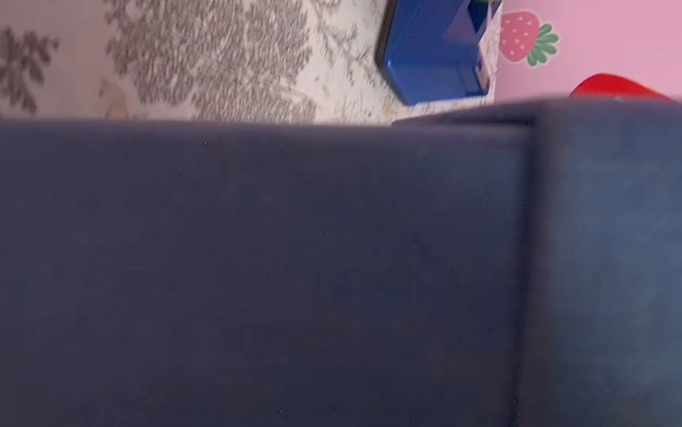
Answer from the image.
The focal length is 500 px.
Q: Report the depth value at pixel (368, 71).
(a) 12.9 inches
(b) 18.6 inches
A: a
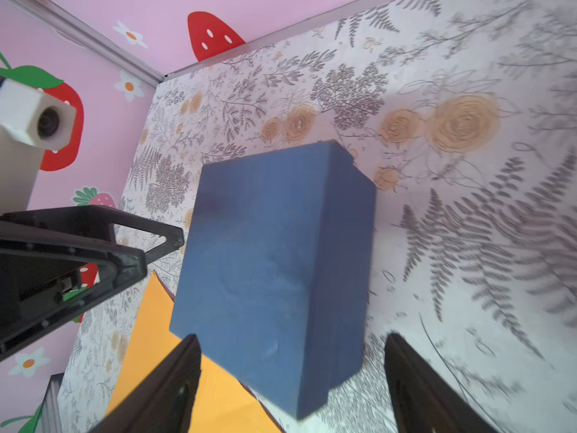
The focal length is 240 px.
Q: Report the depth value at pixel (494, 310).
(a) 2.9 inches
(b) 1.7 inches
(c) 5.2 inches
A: c
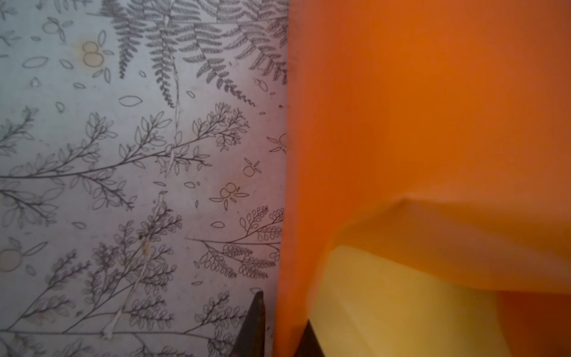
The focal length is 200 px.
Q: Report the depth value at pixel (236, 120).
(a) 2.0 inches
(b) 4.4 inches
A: b
